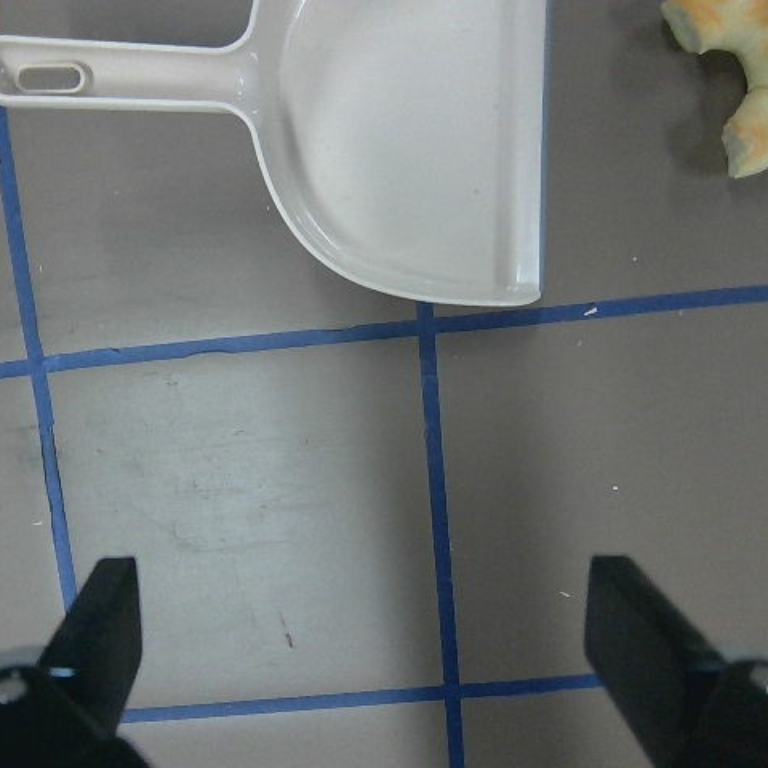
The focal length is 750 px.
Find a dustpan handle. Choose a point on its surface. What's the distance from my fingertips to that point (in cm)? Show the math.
Where the fingertips would meet: pixel (364, 563), depth ≈ 15.9 cm
Dustpan handle: pixel (53, 72), depth ≈ 35.5 cm
Ahead = object depth − fingertip depth = 35.5 − 15.9 = 19.6 cm
Right of the fingertips ≈ -13.3 cm
Down from the fingertips ≈ -18.6 cm
Straight-line distance = √(ahead² + right² + down²) = √(19.6² + (-13.3)² + (-18.6)²) = 30.1 cm
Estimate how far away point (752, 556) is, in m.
0.464
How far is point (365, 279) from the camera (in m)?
0.399
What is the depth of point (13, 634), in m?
0.486
